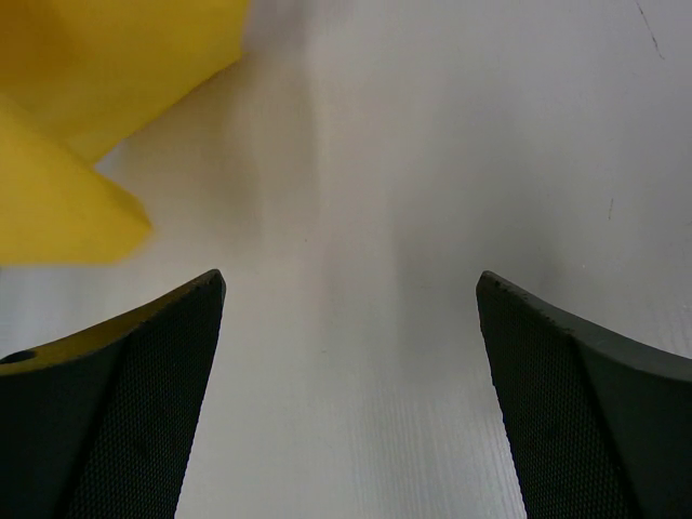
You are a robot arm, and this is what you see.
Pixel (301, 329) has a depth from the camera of 29 cm.
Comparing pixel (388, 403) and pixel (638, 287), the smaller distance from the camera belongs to pixel (638, 287).
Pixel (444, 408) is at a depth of 23 cm.
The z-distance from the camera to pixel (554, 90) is 24 cm.
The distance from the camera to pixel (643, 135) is 21 cm.
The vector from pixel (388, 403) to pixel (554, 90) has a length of 20 cm.
